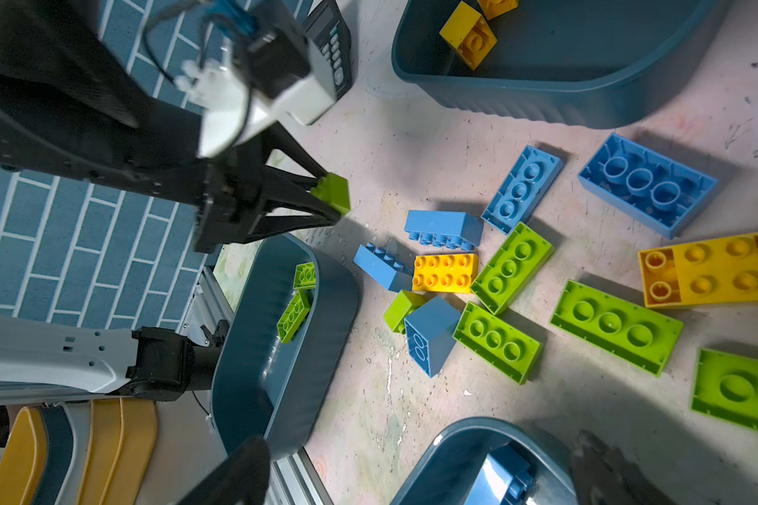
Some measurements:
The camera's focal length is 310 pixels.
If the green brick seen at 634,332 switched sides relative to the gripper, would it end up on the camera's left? yes
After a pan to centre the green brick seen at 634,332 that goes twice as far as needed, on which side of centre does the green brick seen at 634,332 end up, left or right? left
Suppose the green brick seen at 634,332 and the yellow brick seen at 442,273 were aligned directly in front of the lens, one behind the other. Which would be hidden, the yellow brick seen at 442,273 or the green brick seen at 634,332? the yellow brick
